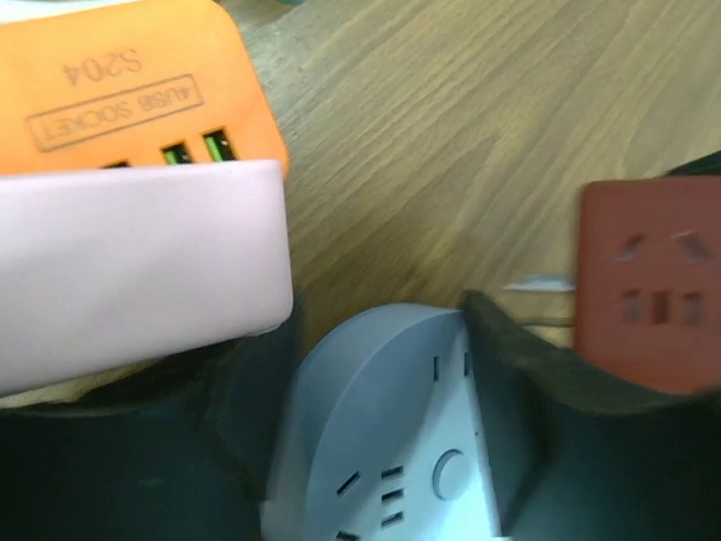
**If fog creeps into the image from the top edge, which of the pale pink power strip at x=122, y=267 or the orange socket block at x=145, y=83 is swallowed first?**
the orange socket block

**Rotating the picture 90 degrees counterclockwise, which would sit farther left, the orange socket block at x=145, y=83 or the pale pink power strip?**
the orange socket block

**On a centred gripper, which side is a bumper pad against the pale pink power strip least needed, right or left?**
right

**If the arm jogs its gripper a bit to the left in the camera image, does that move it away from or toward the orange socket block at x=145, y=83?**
toward

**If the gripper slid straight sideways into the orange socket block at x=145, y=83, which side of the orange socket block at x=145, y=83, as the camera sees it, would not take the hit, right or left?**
left

